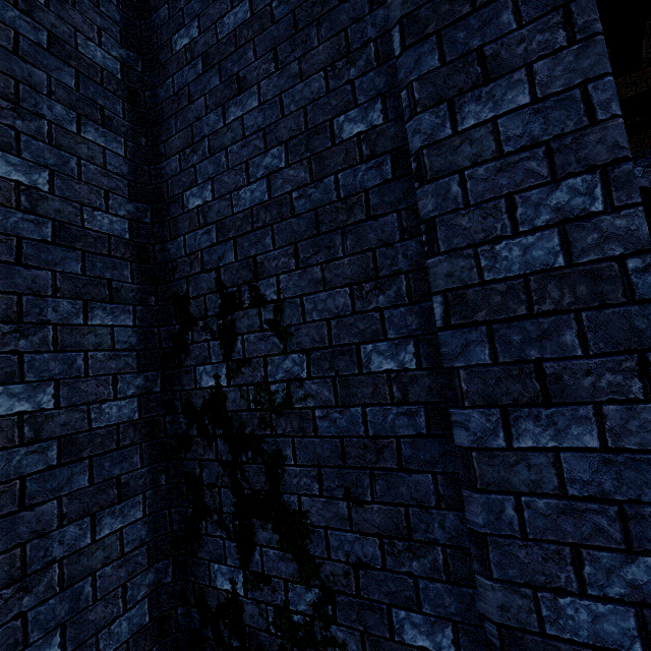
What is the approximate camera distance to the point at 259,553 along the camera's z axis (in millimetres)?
2371

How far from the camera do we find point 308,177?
2.31 meters

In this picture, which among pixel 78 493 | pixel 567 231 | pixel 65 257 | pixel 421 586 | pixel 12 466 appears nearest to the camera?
pixel 567 231

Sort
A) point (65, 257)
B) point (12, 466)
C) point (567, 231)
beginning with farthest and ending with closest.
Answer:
point (65, 257), point (12, 466), point (567, 231)

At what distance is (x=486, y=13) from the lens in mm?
1538

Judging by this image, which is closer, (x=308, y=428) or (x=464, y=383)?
(x=464, y=383)

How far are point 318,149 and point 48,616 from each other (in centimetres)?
349

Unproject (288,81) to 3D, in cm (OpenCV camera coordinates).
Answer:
(-28, -181, 242)

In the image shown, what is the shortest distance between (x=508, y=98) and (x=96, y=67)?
3375 mm

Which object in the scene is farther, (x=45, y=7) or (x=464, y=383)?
(x=45, y=7)

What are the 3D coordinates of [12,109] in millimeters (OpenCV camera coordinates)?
(-2177, -1505, 2266)

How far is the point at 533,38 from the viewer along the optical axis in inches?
56.9

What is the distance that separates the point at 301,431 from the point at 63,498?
165 cm

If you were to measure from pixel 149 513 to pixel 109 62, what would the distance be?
157 inches

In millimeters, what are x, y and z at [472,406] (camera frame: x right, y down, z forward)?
(677, 372, 1499)

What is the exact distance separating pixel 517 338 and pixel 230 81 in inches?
115

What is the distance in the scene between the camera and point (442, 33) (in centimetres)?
163

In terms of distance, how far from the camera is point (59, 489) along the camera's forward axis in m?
2.17

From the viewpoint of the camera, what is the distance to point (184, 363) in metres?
2.82

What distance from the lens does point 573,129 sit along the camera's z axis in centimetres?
136

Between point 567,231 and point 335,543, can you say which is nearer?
point 567,231

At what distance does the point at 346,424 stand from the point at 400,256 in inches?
43.7

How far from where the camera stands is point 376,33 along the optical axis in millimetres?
2107
